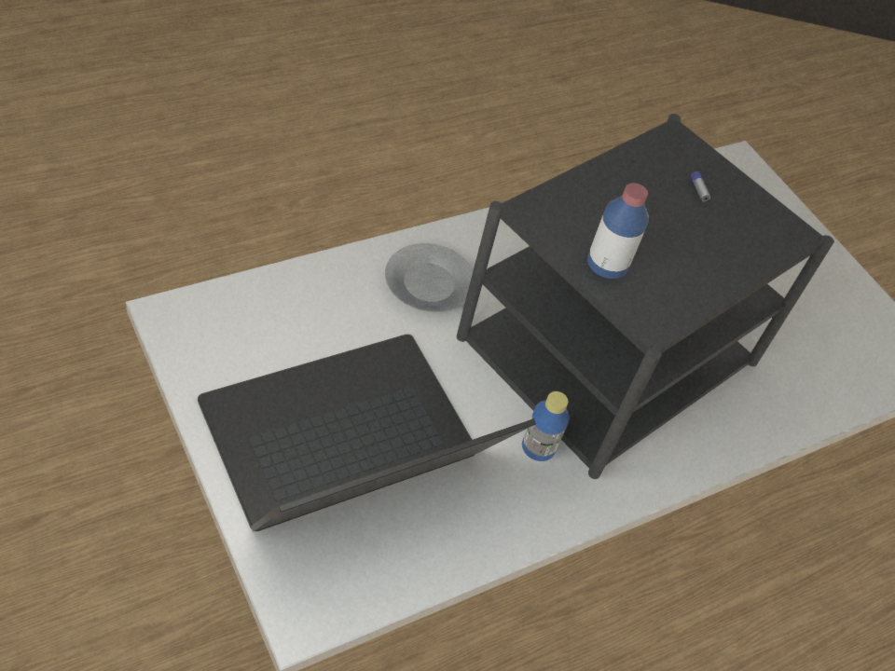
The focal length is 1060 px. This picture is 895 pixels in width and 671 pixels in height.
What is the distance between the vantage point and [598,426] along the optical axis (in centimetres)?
163.5

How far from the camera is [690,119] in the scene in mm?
3682

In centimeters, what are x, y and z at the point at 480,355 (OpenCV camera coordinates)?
(5.3, 3.2, 170.4)

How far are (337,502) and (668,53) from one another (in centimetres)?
290.1

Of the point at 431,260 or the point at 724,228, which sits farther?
the point at 431,260

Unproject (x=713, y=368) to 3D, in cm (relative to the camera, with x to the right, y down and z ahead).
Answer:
(43.8, 5.4, 174.5)

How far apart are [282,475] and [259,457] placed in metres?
0.045

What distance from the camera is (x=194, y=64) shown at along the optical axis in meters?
3.458

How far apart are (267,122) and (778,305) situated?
82.45 inches

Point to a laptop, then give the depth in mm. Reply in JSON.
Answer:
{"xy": [337, 430], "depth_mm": 1560}

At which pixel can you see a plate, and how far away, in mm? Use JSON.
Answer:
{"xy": [429, 277], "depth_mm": 1790}

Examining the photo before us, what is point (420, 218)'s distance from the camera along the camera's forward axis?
3177mm

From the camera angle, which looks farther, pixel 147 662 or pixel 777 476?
pixel 777 476

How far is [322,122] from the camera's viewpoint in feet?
11.081

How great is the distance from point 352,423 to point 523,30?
2.637m

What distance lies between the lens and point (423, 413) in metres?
1.603

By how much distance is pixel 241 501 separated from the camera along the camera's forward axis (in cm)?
146.5

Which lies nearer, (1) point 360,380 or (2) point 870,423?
(1) point 360,380

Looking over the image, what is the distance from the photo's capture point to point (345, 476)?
59.58 inches
